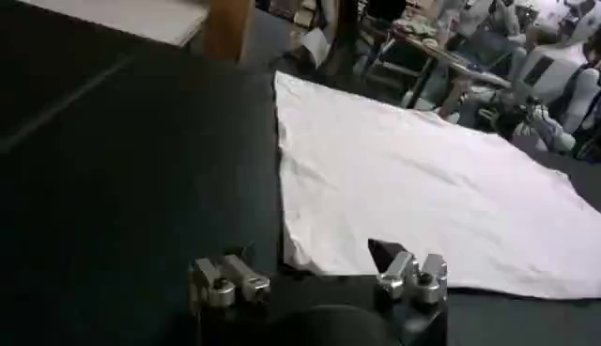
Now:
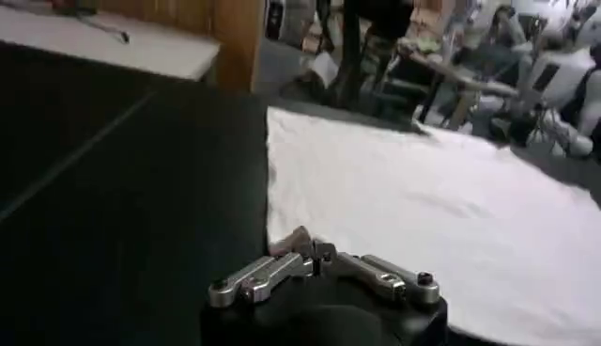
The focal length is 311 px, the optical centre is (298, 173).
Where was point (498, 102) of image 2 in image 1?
[488, 92]
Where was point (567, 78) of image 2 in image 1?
[558, 73]
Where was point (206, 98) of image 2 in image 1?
[192, 67]
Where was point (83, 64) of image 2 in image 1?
[48, 17]
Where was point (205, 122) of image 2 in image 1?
[190, 95]
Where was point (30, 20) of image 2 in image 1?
out of view
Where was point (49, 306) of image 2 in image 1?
out of view
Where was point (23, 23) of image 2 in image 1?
out of view
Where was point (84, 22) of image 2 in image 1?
out of view
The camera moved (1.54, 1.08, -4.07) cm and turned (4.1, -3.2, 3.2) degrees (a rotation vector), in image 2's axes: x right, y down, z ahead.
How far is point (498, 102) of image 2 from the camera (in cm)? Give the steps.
Match in image 1: (488, 92)
Lens distortion: small
Without the rotation = (488, 92) rotated by (-4.1, 3.2, -3.2) degrees = (505, 102)
Parallax in x = 505 - 498 = 7 px, too small to triangulate
Depth ≈ 200.8 cm
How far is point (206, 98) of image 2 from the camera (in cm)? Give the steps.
Match in image 1: (192, 67)
Lens distortion: small
Without the rotation = (192, 67) rotated by (-4.1, 3.2, -3.2) degrees = (208, 98)
Parallax in x = 208 - 206 = 2 px, too small to triangulate
Depth ≈ 61.5 cm
